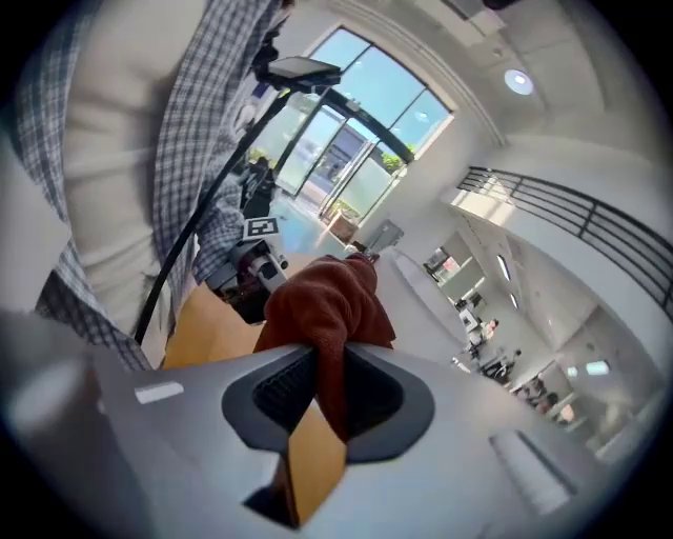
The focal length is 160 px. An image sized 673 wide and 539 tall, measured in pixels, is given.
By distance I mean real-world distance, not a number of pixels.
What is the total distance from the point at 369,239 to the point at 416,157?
2.284 meters

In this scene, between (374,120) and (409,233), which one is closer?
(374,120)

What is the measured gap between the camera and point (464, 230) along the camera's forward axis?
11.943 feet

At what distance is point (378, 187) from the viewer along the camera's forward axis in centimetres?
358.0

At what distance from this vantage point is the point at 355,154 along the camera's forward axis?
10.566 ft

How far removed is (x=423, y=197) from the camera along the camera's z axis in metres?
3.374

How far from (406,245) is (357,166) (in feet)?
7.781

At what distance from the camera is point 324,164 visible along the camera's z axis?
3.359 meters

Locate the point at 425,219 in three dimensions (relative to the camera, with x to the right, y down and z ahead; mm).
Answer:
(2313, -1165, 3645)

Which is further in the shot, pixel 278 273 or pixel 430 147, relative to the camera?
pixel 430 147

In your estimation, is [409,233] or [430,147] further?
[409,233]

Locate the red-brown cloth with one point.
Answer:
(326, 304)

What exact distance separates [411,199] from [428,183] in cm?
56.7

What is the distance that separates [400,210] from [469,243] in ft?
8.163

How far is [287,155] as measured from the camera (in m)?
3.088

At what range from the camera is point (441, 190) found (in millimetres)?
3233

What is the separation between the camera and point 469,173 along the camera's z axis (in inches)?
112.76

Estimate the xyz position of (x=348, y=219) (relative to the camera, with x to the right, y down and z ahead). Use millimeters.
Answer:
(332, -1092, 3699)
